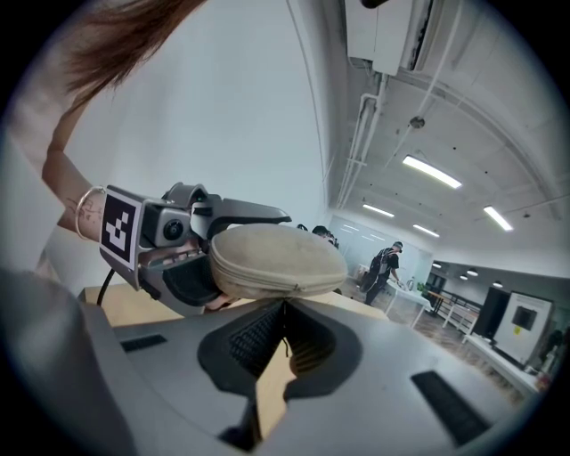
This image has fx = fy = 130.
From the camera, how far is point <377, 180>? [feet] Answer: 12.3
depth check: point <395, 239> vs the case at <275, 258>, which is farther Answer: point <395, 239>
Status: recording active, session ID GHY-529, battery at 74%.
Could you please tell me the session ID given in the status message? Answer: GHY-529
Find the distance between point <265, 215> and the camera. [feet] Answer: 0.5
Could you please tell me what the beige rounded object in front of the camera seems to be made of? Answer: Its outside seems to be made of fabric.
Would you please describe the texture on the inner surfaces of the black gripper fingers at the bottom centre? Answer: The inner surfaces have a ridged texture of narrow parallel lines.
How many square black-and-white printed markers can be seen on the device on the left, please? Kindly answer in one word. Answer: One
